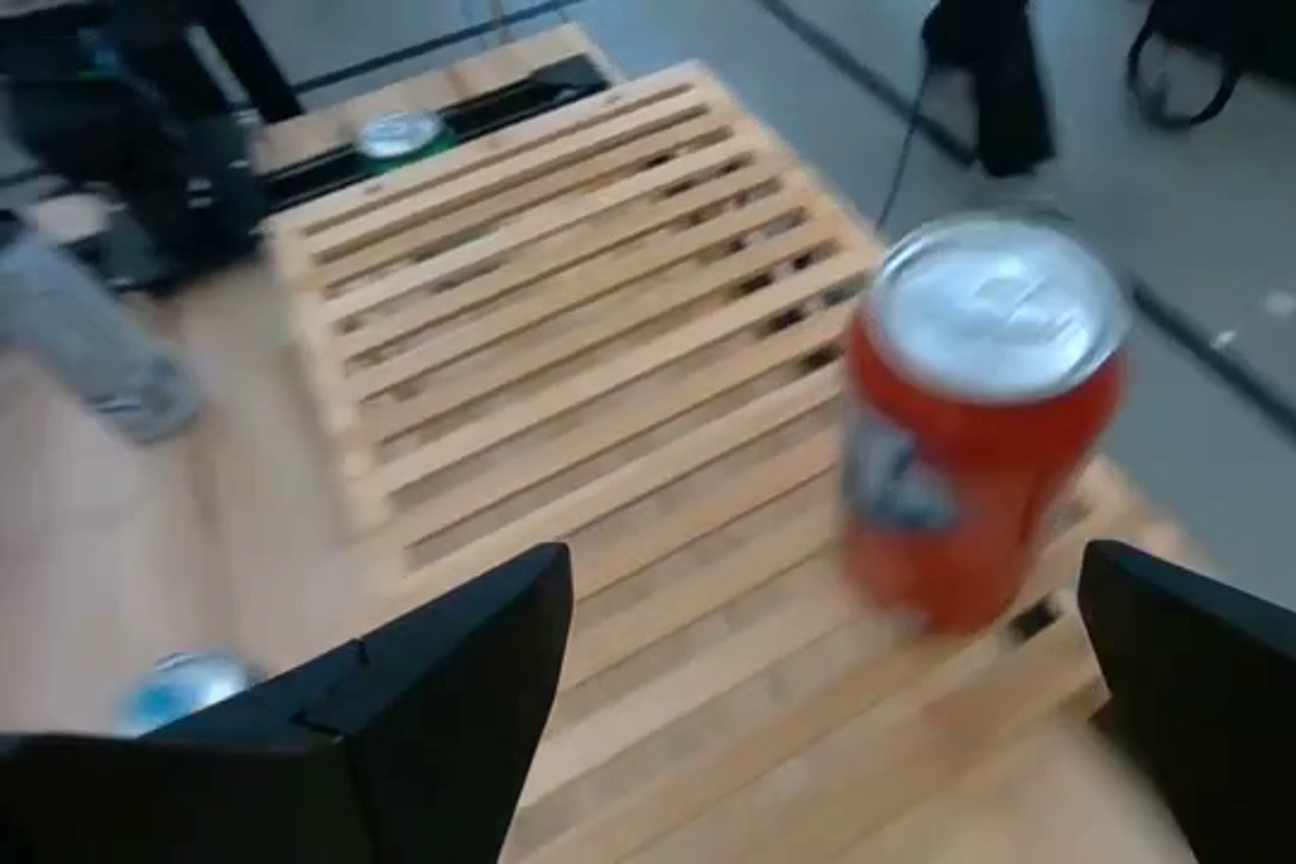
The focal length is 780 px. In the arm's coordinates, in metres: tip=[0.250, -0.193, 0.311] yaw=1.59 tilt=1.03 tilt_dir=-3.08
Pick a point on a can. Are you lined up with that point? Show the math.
Can: pixel (990, 325)
Spot straight below the gripper: (836, 821)
Offset right in the image: about 0.037 m
Offset up in the image: about 0.071 m
Image right, in the arm's axes = (cos(yaw), sin(yaw)) = (cos(1.59), sin(1.59)) = (-0.019, 1.000)
Image up, in the arm's axes = (-sin(yaw), cos(yaw)) = (-1.000, -0.019)
Move = offset right * image right + offset up * image up = 0.037 * (-0.019, 1.000) + 0.071 * (-1.000, -0.019) = (-0.072, 0.036) m
Goal = tip + move = (0.250, -0.193) + (-0.072, 0.036) = (0.178, -0.157) m
Length of the move = sqrt((-0.072)^2 + 0.036^2) = 0.080 m
Lined up (within 0.02 m)? 0.080 >= 0.02, so no
